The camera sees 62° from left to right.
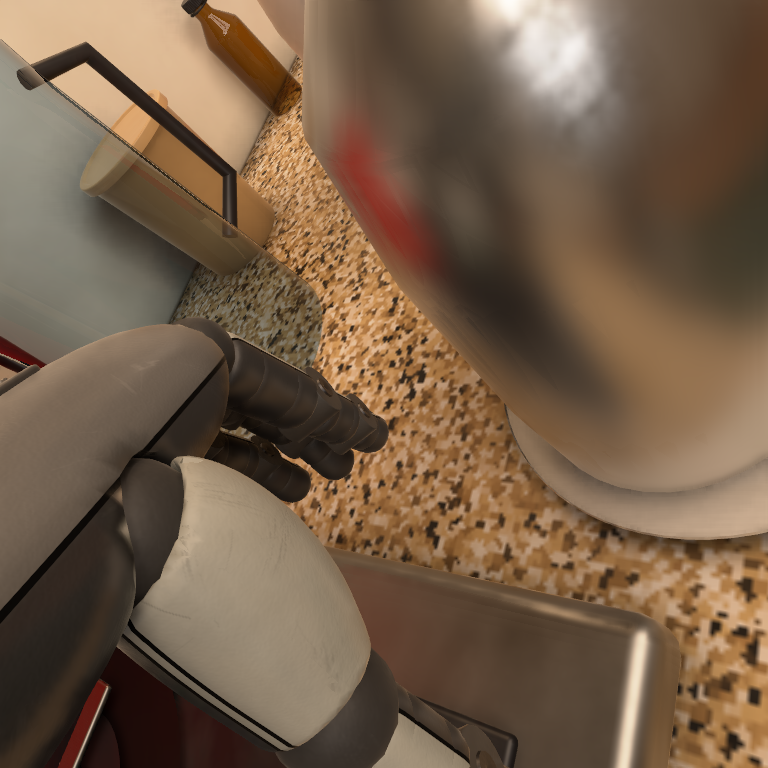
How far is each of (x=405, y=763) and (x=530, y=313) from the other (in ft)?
0.346

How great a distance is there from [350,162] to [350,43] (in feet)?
0.079

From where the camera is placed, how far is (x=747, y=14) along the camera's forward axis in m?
0.127

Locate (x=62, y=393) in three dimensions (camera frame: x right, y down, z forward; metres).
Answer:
(-0.039, 0.001, 0.077)

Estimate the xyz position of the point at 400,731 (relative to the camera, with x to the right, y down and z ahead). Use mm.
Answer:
(2, 49, 90)

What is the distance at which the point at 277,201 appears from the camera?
24.30 inches

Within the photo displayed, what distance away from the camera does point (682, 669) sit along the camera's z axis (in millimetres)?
226

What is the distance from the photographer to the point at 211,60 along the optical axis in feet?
2.236

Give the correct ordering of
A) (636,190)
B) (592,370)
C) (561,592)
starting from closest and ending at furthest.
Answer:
(636,190) < (592,370) < (561,592)

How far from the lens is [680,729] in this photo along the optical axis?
0.218 m

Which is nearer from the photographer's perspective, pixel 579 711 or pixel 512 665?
pixel 579 711

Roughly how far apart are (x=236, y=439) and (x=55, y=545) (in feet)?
0.366

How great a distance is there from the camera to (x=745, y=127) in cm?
13.6

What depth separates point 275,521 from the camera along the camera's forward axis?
8.0 centimetres

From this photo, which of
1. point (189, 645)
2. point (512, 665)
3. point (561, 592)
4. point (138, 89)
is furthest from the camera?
point (138, 89)

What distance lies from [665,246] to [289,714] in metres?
0.122

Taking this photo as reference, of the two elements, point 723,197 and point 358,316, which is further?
point 358,316

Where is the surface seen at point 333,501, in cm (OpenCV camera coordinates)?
(-3.0, 6.9, 37.6)

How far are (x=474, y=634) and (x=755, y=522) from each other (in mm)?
108

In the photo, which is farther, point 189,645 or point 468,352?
point 468,352

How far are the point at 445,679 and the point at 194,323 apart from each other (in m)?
0.188

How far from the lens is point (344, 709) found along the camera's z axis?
0.083 m

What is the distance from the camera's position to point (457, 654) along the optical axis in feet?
0.810
